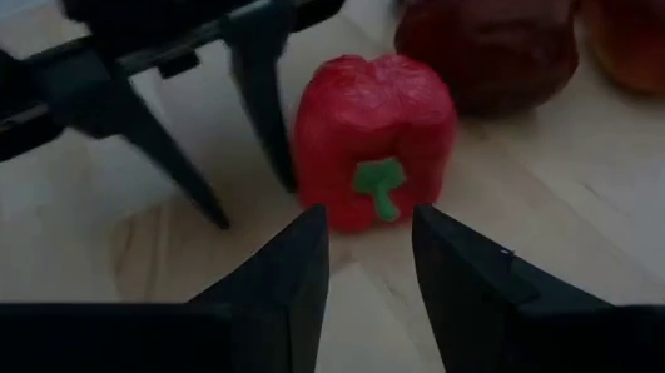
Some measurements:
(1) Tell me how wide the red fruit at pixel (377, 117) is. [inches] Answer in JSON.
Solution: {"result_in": 2}
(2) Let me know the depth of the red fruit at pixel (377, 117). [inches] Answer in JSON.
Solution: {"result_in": 5}
